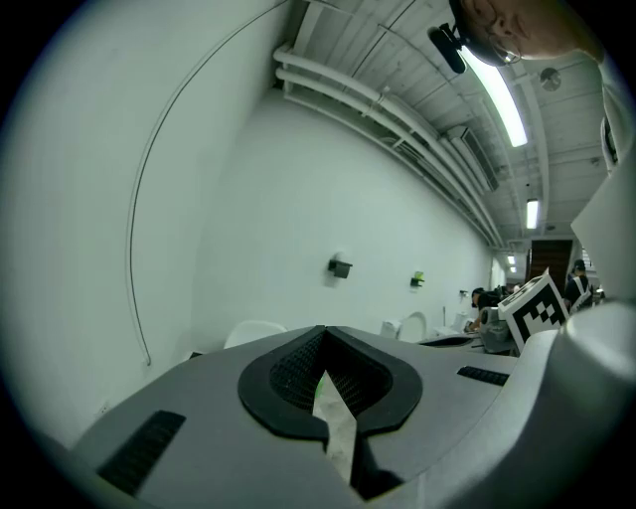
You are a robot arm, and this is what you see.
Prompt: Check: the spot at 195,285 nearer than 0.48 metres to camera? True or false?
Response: False

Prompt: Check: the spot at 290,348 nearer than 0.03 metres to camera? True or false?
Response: False

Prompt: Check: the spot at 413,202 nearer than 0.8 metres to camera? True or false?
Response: False

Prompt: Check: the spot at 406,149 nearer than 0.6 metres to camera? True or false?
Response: False

